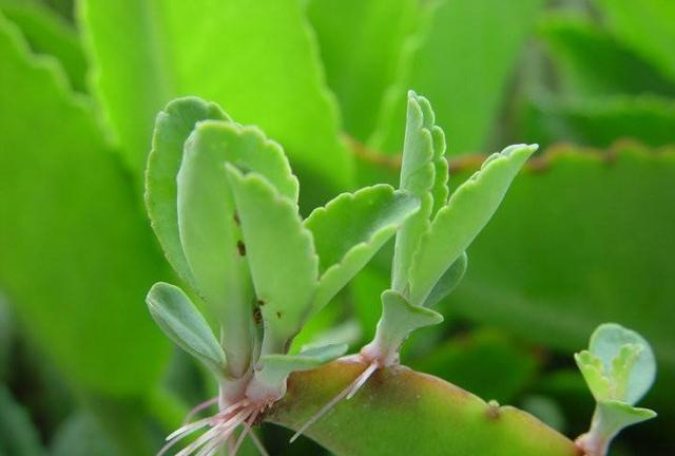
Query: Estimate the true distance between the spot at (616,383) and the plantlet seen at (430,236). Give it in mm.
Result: Close to 21 millimeters.
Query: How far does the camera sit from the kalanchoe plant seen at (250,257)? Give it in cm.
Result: The camera is 10.9 centimeters from the kalanchoe plant seen at (250,257).
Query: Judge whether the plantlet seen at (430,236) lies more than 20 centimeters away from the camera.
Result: No.
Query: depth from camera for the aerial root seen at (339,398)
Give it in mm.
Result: I'd say 116 millimeters.
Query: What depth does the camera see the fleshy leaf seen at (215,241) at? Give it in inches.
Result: I'd estimate 4.4 inches.
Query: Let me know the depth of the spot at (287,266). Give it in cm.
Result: 10.9 centimeters.
